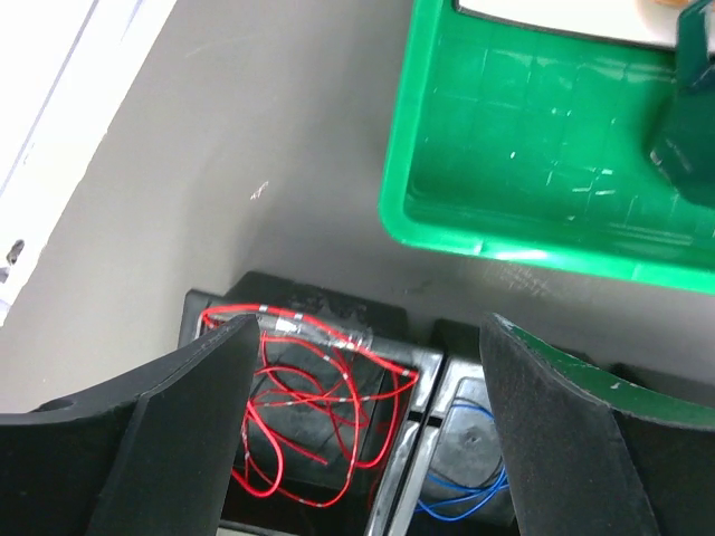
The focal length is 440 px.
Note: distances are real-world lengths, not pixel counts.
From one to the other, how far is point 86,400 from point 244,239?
196mm

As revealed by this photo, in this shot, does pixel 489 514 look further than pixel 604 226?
Yes

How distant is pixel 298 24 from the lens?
0.772ft

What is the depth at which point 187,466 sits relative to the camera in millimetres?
93

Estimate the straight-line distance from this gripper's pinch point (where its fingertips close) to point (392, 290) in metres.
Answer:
0.12

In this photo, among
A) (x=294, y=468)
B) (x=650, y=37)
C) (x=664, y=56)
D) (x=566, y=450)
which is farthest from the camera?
(x=294, y=468)

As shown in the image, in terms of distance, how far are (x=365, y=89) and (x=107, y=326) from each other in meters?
0.22

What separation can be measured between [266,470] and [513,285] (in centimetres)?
21.1

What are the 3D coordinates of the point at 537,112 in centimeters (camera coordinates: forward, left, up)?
(24.3, -9.8, 8.8)

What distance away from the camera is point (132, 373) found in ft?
0.31

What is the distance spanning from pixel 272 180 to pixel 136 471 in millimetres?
204

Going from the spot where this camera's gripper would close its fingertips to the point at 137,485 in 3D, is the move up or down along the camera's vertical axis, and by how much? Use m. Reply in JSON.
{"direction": "down", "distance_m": 0.018}

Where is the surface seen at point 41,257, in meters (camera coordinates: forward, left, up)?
(0.273, 0.203, 0.007)

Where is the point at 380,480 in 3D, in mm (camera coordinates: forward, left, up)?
(216, -9, -106)

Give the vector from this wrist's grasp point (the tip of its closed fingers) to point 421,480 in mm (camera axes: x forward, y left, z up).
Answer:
(66, -28, -86)

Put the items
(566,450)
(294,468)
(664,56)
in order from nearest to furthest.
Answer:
(566,450) < (664,56) < (294,468)

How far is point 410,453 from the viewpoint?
0.21 meters

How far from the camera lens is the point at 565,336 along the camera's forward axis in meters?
0.28

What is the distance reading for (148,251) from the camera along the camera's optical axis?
0.27 meters

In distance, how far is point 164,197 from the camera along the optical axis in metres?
0.26

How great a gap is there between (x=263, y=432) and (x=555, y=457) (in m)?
0.25

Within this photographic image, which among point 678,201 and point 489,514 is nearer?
point 678,201

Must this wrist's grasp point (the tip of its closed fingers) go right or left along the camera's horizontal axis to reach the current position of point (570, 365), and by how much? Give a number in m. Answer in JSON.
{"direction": "right", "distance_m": 0.045}

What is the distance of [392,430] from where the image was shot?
216mm

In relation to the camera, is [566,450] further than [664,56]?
No

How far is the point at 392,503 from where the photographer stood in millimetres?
219

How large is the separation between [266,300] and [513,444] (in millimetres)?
151
